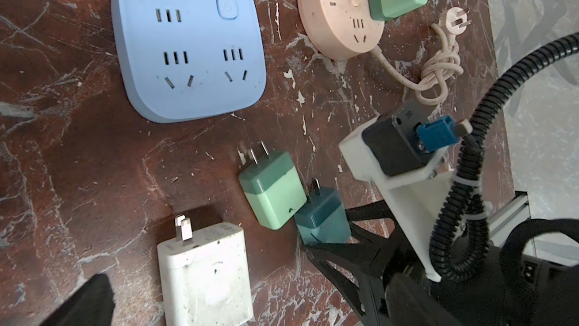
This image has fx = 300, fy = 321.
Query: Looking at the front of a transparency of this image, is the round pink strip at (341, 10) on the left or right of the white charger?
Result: right
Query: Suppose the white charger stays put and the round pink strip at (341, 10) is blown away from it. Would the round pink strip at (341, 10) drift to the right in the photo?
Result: yes
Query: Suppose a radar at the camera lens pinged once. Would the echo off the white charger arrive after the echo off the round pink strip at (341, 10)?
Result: no
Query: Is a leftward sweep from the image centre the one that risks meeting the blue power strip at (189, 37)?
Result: yes
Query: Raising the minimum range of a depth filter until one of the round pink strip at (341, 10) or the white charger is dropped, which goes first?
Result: the white charger
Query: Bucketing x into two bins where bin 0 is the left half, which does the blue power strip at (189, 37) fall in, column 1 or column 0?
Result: column 0
